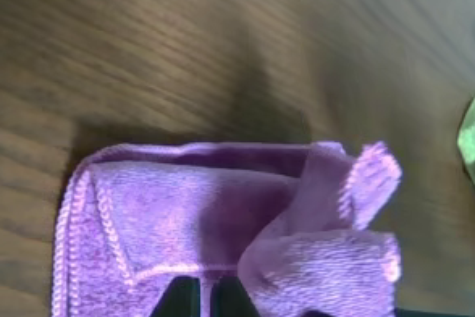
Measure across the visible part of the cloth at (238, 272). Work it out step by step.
True span ≈ 12.3 cm
Edges: (54, 275), (400, 271)
Span in pixels = √((400 - 54)² + (275 - 271)²) = 346 px
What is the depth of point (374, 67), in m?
0.361
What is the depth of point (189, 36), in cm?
25.0
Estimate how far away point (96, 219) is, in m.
0.204
